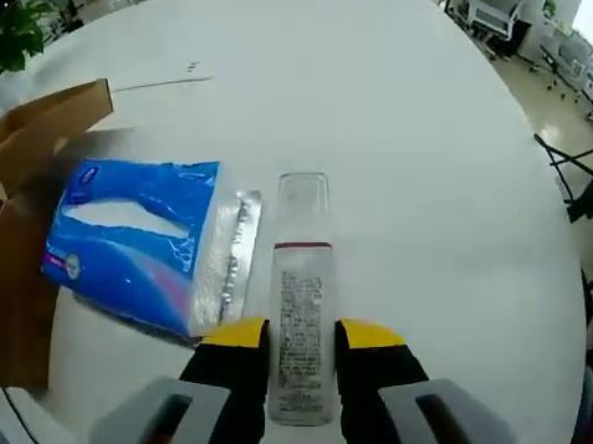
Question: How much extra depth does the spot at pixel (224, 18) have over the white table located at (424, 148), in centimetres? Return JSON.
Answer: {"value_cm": 15.1}

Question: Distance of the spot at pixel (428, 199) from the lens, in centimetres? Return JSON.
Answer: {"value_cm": 19.8}

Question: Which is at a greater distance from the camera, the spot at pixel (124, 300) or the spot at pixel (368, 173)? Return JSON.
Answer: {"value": "spot at pixel (368, 173)"}

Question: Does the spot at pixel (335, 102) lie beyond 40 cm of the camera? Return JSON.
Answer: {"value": false}

